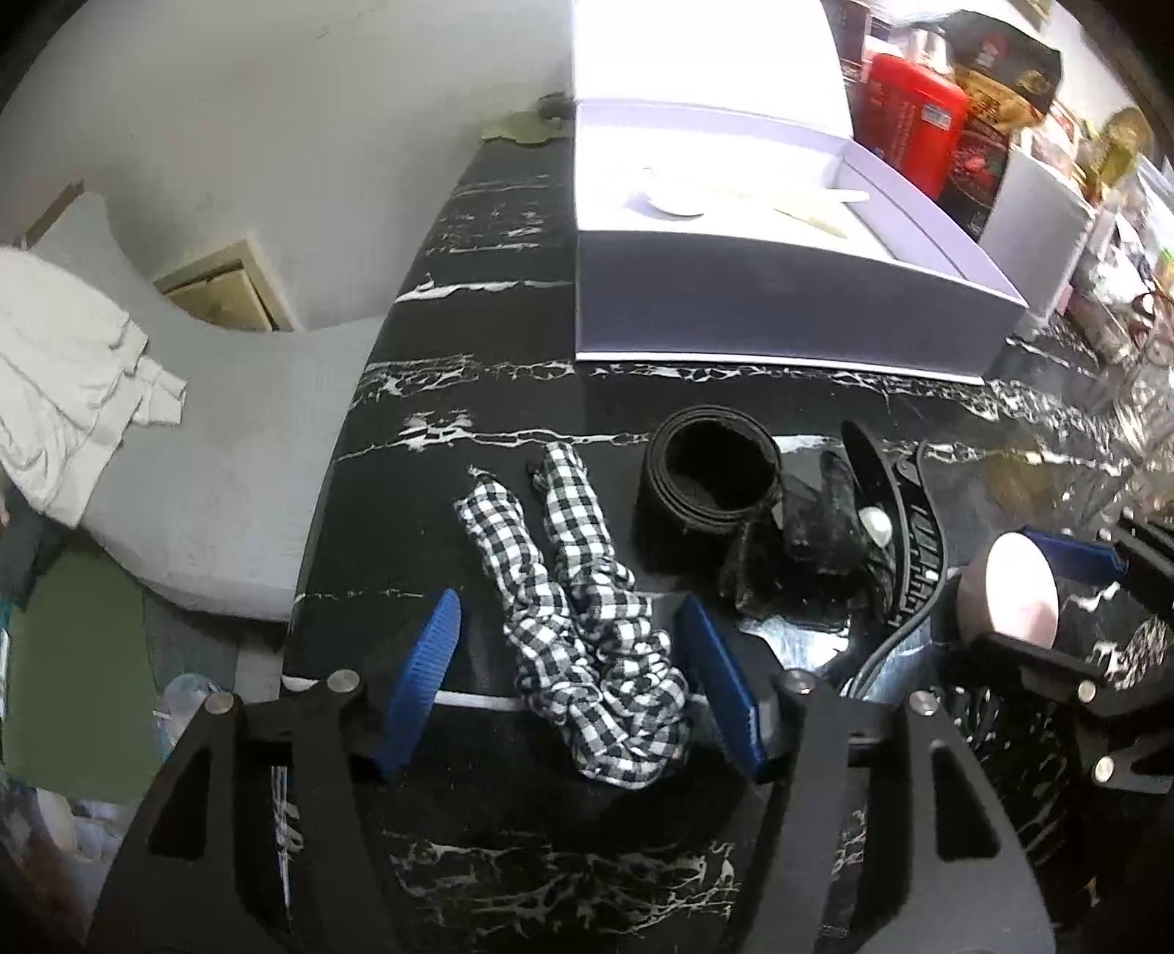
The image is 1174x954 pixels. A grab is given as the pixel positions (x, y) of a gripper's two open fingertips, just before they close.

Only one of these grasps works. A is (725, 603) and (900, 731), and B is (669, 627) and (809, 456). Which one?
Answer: B

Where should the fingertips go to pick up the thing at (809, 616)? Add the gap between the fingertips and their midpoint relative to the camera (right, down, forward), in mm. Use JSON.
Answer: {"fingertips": [[730, 721], [828, 456]], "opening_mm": 87, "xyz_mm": [60, 28, 110]}

